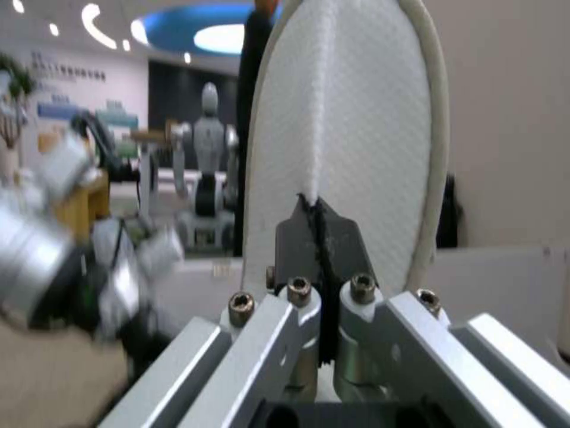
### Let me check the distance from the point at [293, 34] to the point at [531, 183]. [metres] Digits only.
1.75

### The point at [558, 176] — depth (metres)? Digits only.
1.33

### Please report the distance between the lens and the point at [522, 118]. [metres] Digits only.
1.46

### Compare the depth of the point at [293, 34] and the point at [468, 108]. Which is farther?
point at [468, 108]

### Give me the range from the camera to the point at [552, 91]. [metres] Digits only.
1.35

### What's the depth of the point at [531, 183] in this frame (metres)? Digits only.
1.42

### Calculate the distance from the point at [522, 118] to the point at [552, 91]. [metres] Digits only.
0.14

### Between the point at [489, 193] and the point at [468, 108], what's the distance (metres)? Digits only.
0.40

